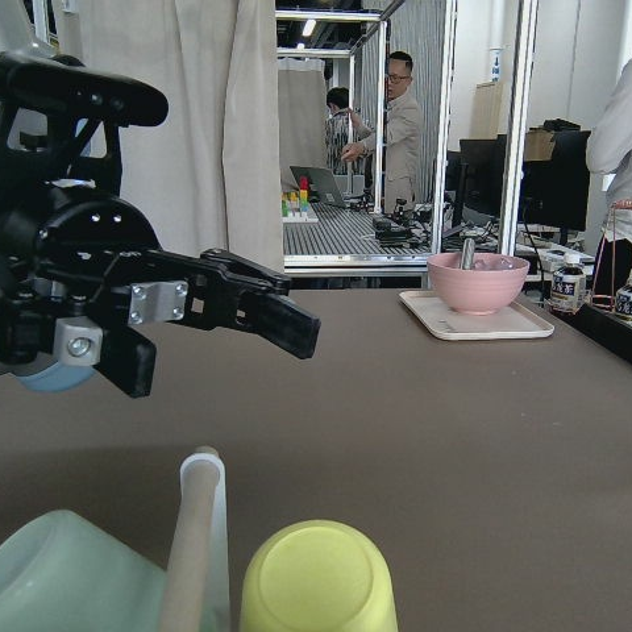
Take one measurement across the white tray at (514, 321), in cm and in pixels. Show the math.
Physical span: about 25.2 cm
Opposite edges: (414, 312), (554, 330)
Apparent span = sqrt((554 - 414)^2 + (330 - 312)^2) = 141 px
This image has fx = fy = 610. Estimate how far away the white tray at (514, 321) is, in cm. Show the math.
Distance from the camera = focal length * physical span / apparent span = 610 * 25.2 / 141 = 109.0 cm
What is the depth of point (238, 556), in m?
0.485
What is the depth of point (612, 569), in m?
0.474
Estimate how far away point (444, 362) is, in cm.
92.3
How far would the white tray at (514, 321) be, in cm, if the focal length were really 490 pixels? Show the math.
Distance from the camera = focal length * physical span / apparent span = 490 * 25.2 / 141 = 87.6 cm
